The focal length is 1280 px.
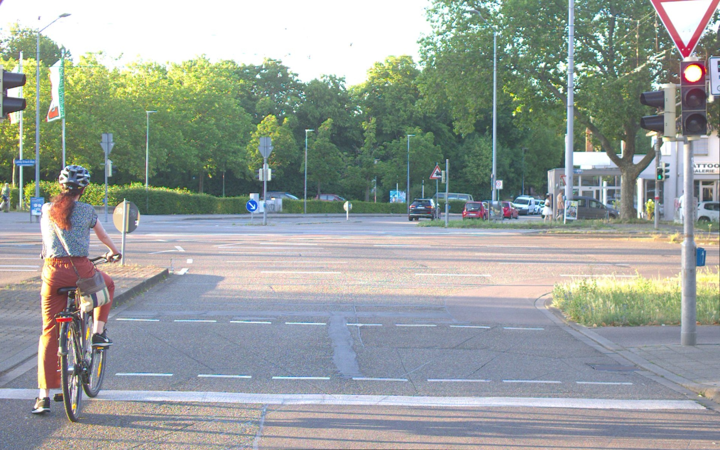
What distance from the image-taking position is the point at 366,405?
10.0 m

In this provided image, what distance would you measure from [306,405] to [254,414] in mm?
603

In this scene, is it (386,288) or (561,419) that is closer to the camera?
(561,419)

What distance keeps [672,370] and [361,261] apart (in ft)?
53.2

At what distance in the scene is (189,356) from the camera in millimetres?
12727

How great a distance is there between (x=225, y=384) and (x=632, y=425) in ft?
11.5

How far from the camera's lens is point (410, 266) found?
27.6 meters

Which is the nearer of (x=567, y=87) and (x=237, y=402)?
(x=237, y=402)

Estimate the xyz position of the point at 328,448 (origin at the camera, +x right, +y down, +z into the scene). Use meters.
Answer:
(-0.19, 1.46, 8.29)

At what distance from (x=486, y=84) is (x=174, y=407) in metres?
56.8

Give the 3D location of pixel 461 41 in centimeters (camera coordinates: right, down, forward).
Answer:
(564, -973, 7010)

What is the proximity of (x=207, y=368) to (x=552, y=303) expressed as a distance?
30.2 feet

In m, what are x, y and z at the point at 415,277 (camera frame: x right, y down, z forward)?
(1.11, 1.09, 24.73)

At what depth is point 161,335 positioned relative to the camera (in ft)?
47.0

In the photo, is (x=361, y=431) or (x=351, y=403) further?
(x=351, y=403)

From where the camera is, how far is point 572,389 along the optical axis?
11151mm

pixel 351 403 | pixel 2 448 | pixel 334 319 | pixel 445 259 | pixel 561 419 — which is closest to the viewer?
pixel 2 448

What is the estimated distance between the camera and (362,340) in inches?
566

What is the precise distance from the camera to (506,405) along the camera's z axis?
398 inches

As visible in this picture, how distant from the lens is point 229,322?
1595 centimetres

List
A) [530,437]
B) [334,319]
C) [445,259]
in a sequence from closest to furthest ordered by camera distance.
1. [530,437]
2. [334,319]
3. [445,259]

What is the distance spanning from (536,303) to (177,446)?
40.5ft

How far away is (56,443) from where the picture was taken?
826 cm
